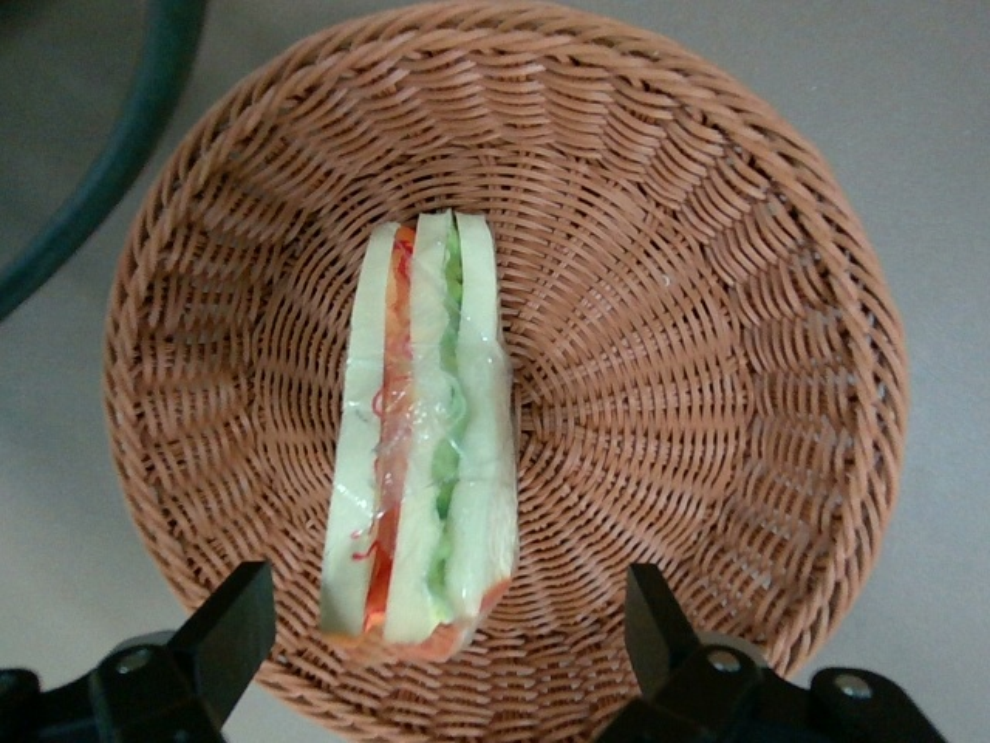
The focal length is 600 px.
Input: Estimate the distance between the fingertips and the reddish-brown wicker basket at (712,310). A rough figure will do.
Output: 142 mm
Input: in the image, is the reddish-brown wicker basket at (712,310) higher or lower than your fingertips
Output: higher
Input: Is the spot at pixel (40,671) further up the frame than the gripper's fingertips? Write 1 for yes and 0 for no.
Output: 0
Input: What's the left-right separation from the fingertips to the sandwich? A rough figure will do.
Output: left by 10 mm
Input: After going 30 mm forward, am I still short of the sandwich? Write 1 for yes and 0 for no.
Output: 0
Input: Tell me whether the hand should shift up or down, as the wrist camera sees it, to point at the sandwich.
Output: up
